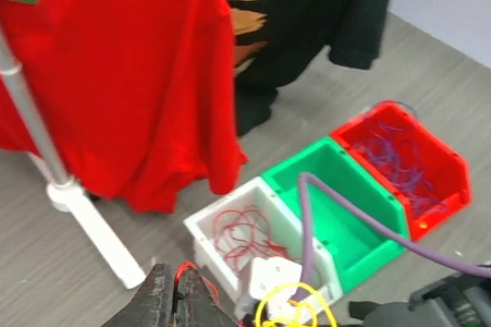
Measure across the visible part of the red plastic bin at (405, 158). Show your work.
Actual size ≈ 18.3 cm
Opposite edges: (368, 111), (451, 216)
Size in pixels = √((451 - 368)² + (216 - 111)²) = 134 px
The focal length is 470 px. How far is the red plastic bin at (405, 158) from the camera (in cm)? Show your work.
Distance = focal length · actual size / size in pixels = 470 · 18.3 / 134 = 64.2 cm
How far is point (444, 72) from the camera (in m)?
0.812
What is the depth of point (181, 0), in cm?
37.1
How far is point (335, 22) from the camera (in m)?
0.601
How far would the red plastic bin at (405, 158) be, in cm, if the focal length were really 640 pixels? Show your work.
Distance = focal length · actual size / size in pixels = 640 · 18.3 / 134 = 87.4 cm
